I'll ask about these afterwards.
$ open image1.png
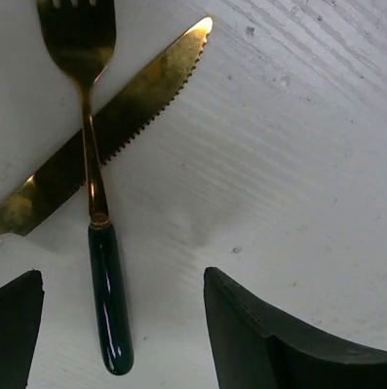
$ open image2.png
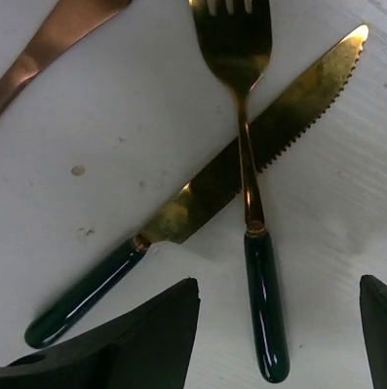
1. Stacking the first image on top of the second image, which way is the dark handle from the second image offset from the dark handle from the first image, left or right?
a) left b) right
b)
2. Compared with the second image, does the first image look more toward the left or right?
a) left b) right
b)
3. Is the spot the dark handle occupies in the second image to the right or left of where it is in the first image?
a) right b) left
a)
